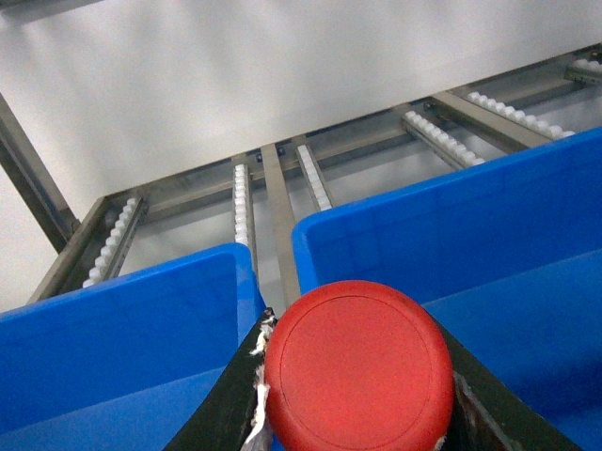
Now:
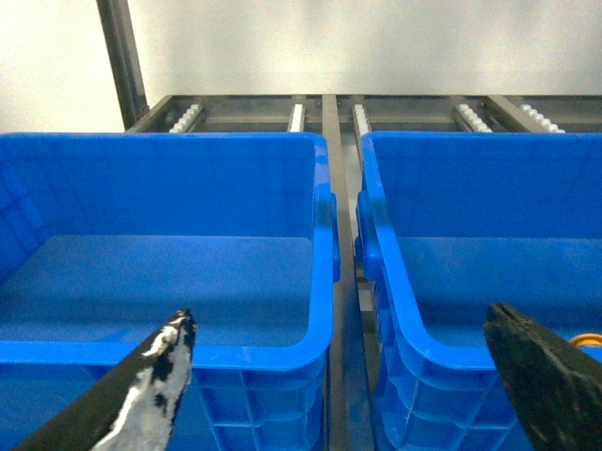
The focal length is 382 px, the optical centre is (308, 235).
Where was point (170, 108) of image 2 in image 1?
[107, 209]
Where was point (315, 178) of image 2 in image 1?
[238, 323]
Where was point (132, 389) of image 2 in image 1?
on the gripper
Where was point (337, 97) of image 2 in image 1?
[276, 145]
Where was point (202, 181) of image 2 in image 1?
[123, 334]
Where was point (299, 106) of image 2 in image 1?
[240, 167]
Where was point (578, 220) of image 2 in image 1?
[582, 233]
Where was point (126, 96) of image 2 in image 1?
[46, 216]
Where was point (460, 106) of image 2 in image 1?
[407, 115]
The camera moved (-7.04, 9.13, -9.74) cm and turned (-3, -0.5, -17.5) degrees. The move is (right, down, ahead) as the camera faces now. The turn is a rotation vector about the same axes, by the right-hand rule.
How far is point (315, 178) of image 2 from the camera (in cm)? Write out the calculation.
Same point in image 1: (238, 323)
Lens distortion: small
Without the rotation = (238, 323) rotated by (3, 0.5, 17.5) degrees = (222, 278)
Shift in y = 278 - 178 = 100 px
Pixels from centre = 278 - 235 = 43 px
Depth = (focal length × move down - pixels from centre × move ahead) / shift = (382 × 9.13 - 43 × (-9.74)) / 100 = (3487.66 - (-418.82)) / 100 = 3906.48 / 100 = 39.1 cm
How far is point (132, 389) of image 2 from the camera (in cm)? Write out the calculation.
Same point in image 1: it moves with the camera, so can't triangulate
Estimated depth ≈ 6.9 cm
